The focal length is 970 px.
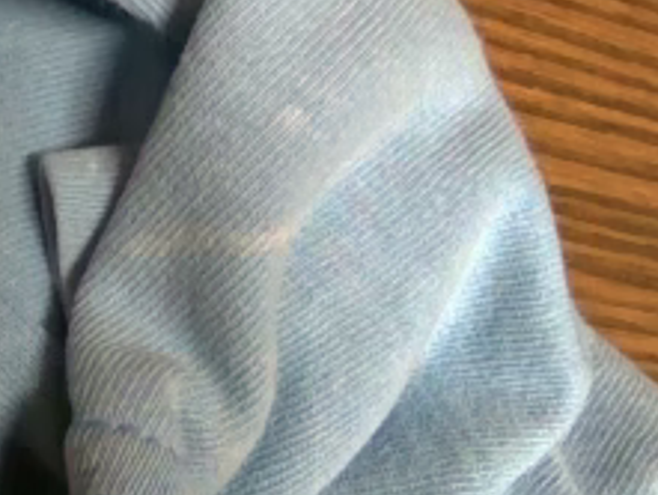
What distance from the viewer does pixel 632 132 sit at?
5.76 inches

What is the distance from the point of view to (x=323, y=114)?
108 mm

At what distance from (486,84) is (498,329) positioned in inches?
1.17

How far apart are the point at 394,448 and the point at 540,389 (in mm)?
20

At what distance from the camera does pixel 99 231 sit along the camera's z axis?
101 mm

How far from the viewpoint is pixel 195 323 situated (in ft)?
0.337

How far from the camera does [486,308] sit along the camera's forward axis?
0.408 feet

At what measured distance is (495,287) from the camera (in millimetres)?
125

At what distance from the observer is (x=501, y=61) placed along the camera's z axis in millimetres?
133

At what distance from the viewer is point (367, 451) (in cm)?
11.8

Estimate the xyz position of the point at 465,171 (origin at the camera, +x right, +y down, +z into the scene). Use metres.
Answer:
(0.015, -0.009, 0.120)

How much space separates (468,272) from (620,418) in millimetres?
34

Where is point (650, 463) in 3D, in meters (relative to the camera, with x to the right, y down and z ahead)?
(0.041, 0.028, 0.139)

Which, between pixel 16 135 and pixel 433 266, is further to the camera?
pixel 433 266

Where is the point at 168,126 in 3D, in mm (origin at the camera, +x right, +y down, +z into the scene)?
(-17, -13, 102)

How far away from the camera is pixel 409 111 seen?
115 millimetres

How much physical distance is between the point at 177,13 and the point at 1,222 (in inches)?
1.17

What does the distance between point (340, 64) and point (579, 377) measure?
0.050 meters

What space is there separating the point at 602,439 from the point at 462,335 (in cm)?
2.8
